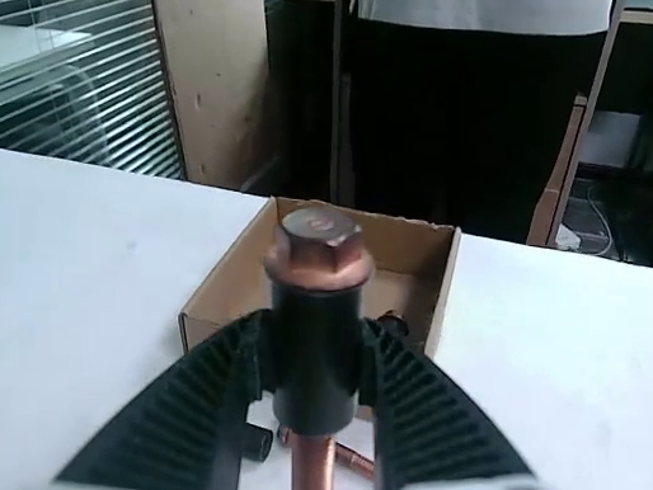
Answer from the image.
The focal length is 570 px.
Question: How far from the sleeved bolt at column 319, row 259 is point column 342, row 20? No need to be exact. Tell me briefly.
Answer: Roughly 106 centimetres.

Question: what depth is point column 576, row 267 at
No need to be exact. Tell me briefly.
Answer: Roughly 47 centimetres.

Question: How far into the scene is the sleeved bolt at column 319, row 259, counting from the camera? No need to be exact. Answer in a sentence.
Answer: It's roughly 12 centimetres from the lens.

Question: dist point column 97, row 316 to point column 576, row 267? No need to be exact. Tell me briefly.
Answer: Roughly 38 centimetres.

